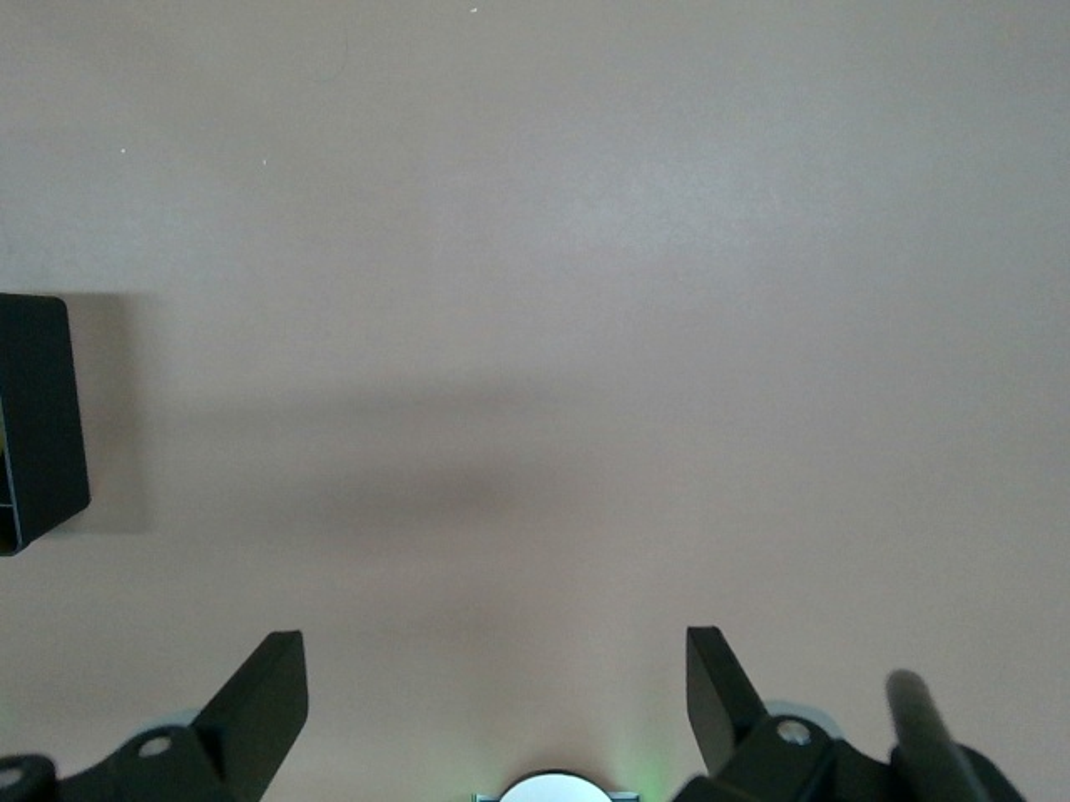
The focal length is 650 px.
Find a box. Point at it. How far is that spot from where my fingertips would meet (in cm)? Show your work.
Where the fingertips would meet: pixel (496, 639), depth ~ 16.4 cm
Box: pixel (42, 418), depth ~ 60.0 cm
Ahead = object depth - fingertip depth = 60.0 - 16.4 = 43.6 cm
Right of the fingertips ~ -45.4 cm
Down from the fingertips ~ -4.6 cm
Distance = sqrt(ahead**2 + right**2 + down**2) = sqrt(43.6**2 + (-45.4)**2 + (-4.6)**2) = 63.1 cm
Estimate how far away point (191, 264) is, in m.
0.639
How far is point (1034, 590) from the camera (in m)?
0.658
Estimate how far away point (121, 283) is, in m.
0.646
